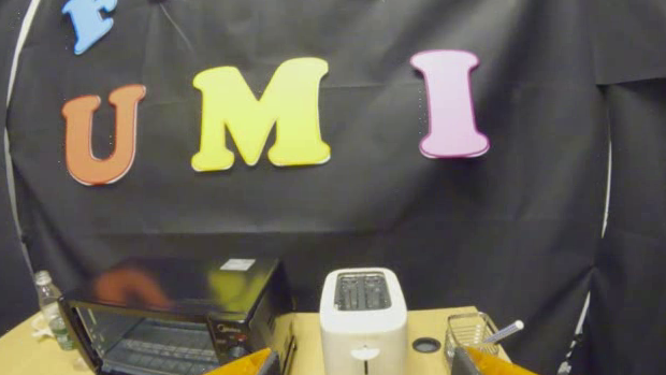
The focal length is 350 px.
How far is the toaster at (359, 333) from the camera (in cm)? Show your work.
Physical size: about 11.8 cm
Opposite edges: (321, 335), (407, 332)
Size in pixels = sqrt((407 - 321)^2 + (335 - 332)^2) = 86 px
Depth = focal length * physical size / size in pixels = 350 * 11.8 / 86 = 48.0 cm
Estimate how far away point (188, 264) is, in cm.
58.0
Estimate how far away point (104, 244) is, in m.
0.815
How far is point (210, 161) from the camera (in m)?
0.794
